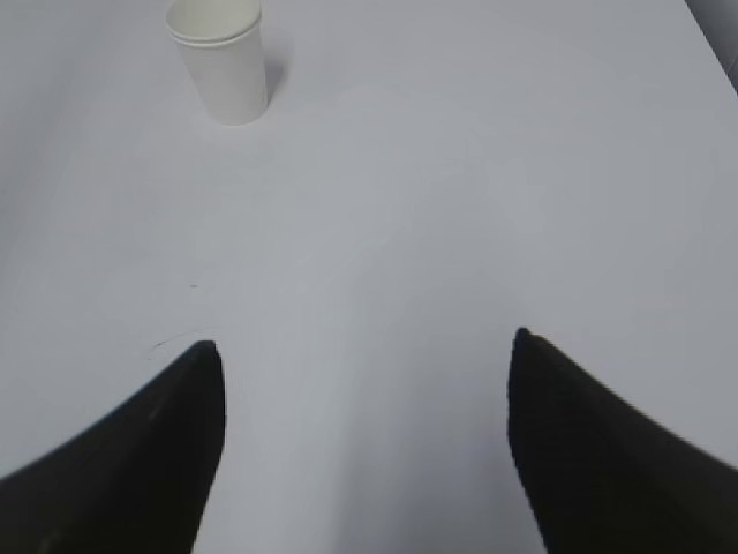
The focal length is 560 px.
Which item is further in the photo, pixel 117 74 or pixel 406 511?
pixel 117 74

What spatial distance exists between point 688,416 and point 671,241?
0.13 m

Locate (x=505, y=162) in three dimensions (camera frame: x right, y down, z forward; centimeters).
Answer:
(10.6, -7.5, 45.0)

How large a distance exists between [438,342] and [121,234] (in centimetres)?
24.5

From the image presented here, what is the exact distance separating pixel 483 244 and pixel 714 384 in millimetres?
162

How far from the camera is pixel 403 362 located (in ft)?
1.14

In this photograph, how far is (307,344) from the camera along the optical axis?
35.8cm

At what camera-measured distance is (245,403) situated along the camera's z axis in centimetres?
33.6

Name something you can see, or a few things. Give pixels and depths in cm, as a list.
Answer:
- cup (220, 58): 42.2 cm

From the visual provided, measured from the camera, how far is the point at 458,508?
0.976ft

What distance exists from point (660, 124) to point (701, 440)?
0.27m

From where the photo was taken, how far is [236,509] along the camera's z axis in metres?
0.30

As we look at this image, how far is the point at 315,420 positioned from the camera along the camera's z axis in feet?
1.08

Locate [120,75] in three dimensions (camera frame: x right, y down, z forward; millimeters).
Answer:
(-237, -171, 539)

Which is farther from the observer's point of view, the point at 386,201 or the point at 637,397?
the point at 386,201

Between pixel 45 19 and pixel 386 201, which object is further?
pixel 45 19

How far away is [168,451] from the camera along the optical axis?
0.09 meters

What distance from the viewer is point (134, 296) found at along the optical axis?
1.262 ft
